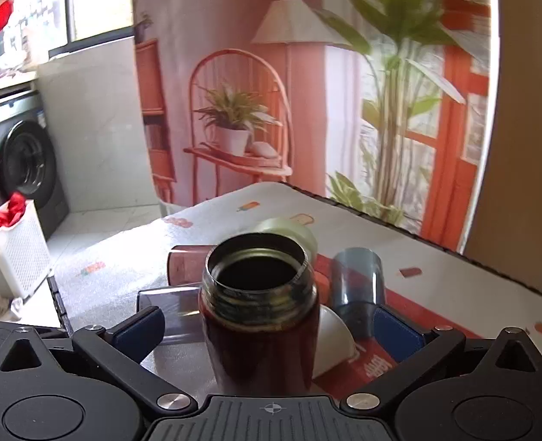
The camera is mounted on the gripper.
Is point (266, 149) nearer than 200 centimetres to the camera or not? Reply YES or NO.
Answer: YES.
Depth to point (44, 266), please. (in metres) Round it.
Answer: 1.25 metres.
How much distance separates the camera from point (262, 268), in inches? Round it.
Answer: 6 inches.
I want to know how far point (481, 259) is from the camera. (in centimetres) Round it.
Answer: 62 centimetres.
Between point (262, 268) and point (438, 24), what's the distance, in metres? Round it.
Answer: 0.67 metres.
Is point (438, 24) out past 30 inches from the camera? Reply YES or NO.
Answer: NO.
